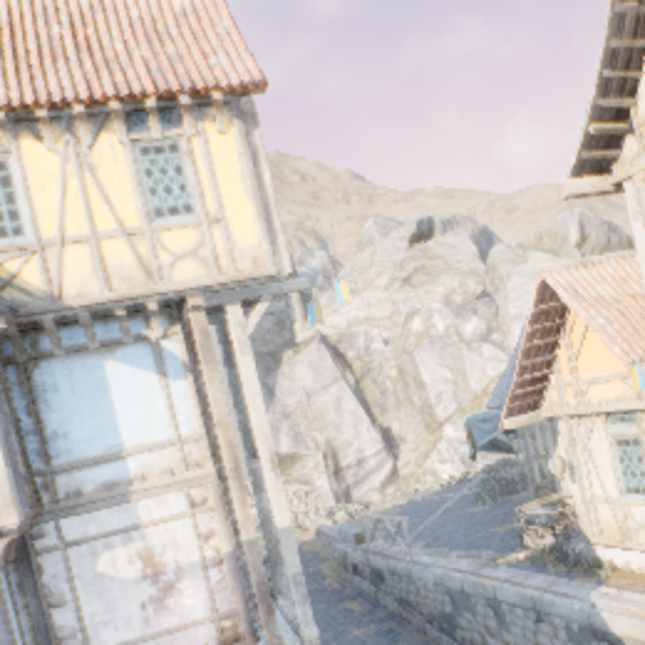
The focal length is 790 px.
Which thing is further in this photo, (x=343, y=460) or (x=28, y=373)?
(x=343, y=460)

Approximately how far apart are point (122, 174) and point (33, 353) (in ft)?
10.2

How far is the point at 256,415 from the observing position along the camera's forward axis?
44.8ft

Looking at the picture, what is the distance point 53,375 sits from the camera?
13384 mm

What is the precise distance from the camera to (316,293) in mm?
55152

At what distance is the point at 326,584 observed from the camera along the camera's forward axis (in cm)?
2464

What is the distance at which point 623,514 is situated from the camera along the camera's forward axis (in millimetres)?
15129

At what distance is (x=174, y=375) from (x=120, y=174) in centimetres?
325

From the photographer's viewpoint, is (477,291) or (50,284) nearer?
(50,284)

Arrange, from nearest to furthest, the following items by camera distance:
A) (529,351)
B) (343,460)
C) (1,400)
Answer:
(1,400)
(529,351)
(343,460)

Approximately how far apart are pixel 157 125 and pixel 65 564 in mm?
7059

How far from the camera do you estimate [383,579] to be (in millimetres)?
22297

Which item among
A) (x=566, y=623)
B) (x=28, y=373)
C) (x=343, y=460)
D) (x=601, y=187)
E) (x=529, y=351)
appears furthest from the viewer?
(x=343, y=460)

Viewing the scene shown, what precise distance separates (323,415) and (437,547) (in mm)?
28751

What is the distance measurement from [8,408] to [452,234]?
46254mm

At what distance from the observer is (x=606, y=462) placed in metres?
15.5

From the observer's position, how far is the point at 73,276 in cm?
1307

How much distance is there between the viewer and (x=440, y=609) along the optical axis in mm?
19230

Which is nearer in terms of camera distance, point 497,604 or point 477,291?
point 497,604

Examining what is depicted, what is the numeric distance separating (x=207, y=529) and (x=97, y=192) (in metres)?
5.63

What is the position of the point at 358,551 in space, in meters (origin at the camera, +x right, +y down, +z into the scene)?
(1.14, 7.00, 23.48)

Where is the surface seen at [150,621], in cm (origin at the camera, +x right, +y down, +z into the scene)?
(-274, 493, 1310)

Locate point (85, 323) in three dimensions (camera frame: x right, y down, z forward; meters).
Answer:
(-3.57, 0.11, 13.21)
